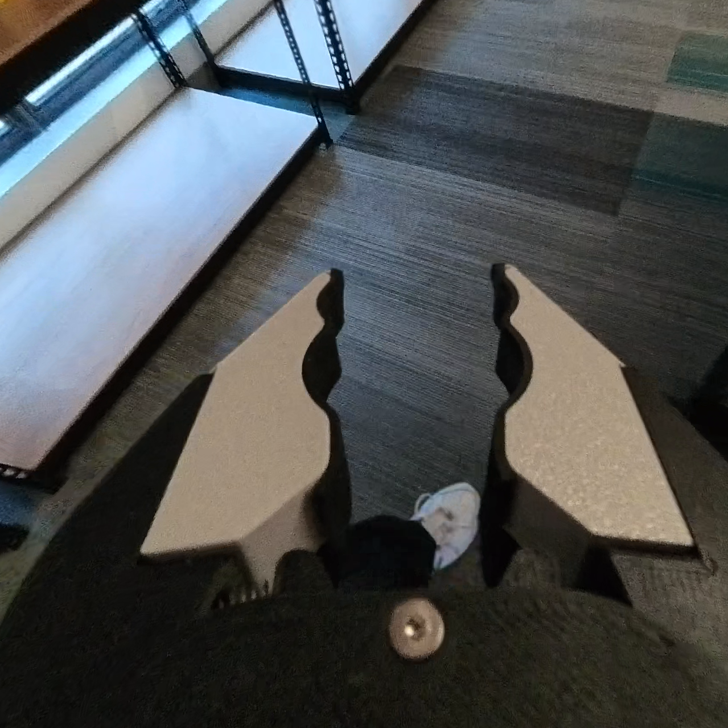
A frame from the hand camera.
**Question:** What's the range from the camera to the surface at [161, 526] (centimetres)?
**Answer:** 7.2 cm.

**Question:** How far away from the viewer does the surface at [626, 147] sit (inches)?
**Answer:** 47.3 in.

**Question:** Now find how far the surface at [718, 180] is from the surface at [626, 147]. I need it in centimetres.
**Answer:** 26.2 cm.

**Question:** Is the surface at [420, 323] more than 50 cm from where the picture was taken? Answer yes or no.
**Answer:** Yes.

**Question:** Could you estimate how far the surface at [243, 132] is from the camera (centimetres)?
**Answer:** 144.9 cm.

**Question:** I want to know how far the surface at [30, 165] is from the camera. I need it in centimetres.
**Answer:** 139.5 cm.

